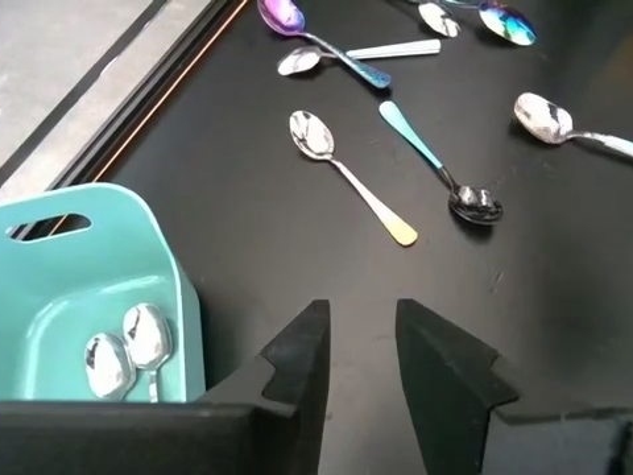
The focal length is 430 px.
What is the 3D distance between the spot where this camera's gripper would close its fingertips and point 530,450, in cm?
6.2

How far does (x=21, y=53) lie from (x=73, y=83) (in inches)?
14.51

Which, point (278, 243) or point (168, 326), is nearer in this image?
point (168, 326)

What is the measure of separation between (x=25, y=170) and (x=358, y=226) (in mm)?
1623

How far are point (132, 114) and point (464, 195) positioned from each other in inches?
13.86

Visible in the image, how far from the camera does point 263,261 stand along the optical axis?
373mm

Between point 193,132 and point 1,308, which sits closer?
point 1,308

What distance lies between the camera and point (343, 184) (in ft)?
1.305

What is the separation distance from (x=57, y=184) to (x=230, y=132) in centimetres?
17.7

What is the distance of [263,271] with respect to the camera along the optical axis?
0.369 metres

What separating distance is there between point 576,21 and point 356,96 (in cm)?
25.1

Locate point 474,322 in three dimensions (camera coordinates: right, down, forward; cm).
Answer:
(12.1, 6.5, 32.5)

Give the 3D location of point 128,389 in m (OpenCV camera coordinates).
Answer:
(-0.146, 0.118, 0.330)

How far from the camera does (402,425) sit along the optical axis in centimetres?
30.0

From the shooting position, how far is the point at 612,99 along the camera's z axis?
0.400 m

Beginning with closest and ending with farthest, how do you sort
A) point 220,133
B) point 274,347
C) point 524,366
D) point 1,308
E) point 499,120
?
1. point 274,347
2. point 524,366
3. point 1,308
4. point 499,120
5. point 220,133

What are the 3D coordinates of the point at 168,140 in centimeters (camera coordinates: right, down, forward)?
(-15.7, -10.2, 45.3)

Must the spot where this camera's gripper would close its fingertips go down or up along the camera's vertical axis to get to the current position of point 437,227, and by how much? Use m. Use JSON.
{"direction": "up", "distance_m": 0.029}

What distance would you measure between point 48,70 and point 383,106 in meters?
1.887

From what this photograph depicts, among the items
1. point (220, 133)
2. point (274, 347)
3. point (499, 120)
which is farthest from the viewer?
point (220, 133)

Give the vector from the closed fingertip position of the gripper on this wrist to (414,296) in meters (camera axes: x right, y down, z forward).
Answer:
(0.067, 0.027, 0.232)

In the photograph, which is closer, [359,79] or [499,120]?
[499,120]

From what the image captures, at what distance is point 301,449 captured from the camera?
0.060 meters

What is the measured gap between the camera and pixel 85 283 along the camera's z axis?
14.39 inches

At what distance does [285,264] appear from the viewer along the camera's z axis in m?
0.369

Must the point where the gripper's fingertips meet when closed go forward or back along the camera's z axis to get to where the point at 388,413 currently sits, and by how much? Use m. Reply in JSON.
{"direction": "forward", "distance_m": 0.196}

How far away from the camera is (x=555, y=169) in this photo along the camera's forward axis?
0.375m
